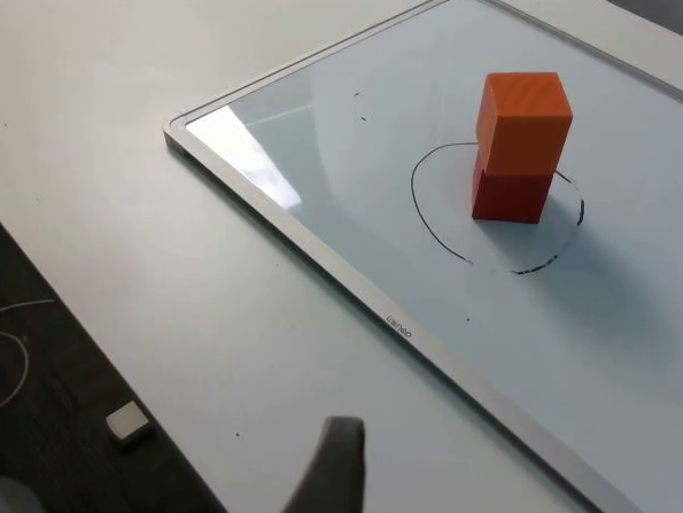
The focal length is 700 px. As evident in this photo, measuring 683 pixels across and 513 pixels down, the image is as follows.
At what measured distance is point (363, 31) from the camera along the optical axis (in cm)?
72.2

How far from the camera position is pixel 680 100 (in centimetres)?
64.9

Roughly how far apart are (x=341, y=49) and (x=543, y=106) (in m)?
0.291

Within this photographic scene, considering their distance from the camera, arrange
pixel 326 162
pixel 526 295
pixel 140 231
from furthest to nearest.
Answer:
pixel 326 162 → pixel 140 231 → pixel 526 295

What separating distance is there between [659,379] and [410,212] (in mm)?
207

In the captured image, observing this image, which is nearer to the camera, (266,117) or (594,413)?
(594,413)

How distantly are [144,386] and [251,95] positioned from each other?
0.309 metres

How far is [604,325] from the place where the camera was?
1.531 feet

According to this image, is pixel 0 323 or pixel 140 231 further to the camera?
pixel 0 323

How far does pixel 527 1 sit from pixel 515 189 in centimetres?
37.5

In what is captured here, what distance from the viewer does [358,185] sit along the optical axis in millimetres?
558

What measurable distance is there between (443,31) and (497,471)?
47.8 cm

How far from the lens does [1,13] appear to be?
0.740 meters

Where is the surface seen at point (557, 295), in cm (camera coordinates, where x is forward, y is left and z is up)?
(48.3, -14.8, -2.7)

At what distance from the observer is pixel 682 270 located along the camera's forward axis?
501 mm

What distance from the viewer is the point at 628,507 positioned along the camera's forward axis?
15.09 inches

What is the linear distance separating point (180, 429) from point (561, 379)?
0.237 meters

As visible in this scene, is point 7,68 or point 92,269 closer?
point 92,269

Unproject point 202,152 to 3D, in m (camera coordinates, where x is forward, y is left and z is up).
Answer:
(0.584, 0.115, 0.087)

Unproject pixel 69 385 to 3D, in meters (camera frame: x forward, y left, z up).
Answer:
(1.384, 0.539, -0.255)

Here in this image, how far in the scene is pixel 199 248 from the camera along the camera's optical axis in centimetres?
51.8

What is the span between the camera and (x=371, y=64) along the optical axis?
67.9 cm

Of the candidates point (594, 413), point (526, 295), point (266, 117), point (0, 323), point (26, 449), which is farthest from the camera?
point (0, 323)
